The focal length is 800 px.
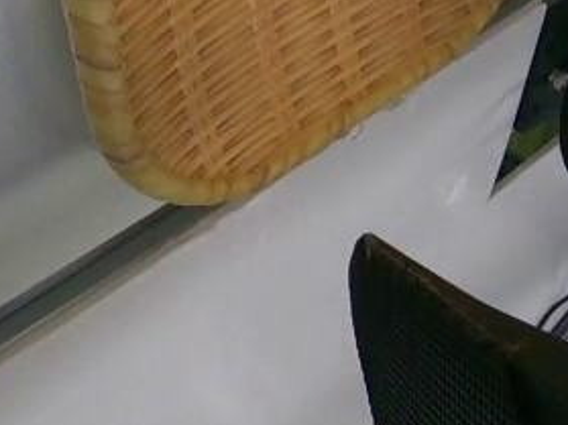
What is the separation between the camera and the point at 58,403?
0.282 metres

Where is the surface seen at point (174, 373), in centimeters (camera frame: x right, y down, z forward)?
(-4.5, 6.6, 33.0)

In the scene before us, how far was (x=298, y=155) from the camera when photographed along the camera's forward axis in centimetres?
26.5

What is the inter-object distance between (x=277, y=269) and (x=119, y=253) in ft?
0.311

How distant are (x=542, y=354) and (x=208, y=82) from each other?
0.501 feet

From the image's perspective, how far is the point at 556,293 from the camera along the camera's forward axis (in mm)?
725

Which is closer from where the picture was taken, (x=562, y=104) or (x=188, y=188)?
(x=188, y=188)

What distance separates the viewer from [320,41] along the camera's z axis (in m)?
0.259

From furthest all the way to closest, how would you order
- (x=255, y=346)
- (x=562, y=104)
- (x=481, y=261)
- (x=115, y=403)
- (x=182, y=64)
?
(x=481, y=261) > (x=562, y=104) > (x=255, y=346) > (x=115, y=403) > (x=182, y=64)

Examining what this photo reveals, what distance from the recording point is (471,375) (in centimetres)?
9.7

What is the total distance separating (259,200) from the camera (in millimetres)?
300

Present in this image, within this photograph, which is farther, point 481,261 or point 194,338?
point 481,261

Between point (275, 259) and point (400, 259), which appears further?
point (275, 259)

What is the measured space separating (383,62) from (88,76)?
0.127 meters

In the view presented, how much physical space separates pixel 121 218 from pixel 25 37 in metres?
0.082

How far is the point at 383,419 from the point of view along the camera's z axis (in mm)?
129

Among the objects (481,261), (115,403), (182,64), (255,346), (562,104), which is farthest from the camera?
(481,261)

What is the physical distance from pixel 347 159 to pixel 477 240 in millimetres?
200

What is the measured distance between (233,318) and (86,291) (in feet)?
0.303

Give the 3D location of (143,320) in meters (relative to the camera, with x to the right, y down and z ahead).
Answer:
(-0.051, 0.039, 0.290)

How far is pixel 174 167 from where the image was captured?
0.741 ft

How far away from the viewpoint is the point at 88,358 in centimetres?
28.0

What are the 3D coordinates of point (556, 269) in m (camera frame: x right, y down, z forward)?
(0.210, 0.043, 0.675)
